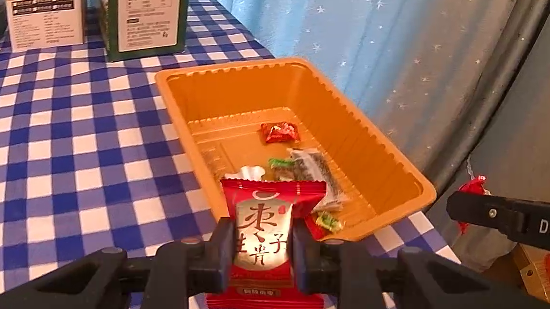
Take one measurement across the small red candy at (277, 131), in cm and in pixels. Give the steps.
Real size: about 4.5 cm
Opposite edges: (261, 133), (297, 130)
Apparent size = sqrt((297 - 261)^2 + (133 - 130)^2) = 36 px
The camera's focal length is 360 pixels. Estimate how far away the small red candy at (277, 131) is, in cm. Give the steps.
Depth = focal length * real size / apparent size = 360 * 4.5 / 36 = 45.0 cm
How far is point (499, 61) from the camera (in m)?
1.005
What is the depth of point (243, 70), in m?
0.451
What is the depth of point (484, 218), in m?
0.173
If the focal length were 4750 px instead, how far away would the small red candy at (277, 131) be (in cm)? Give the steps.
Depth = focal length * real size / apparent size = 4750 * 4.5 / 36 = 593.8 cm
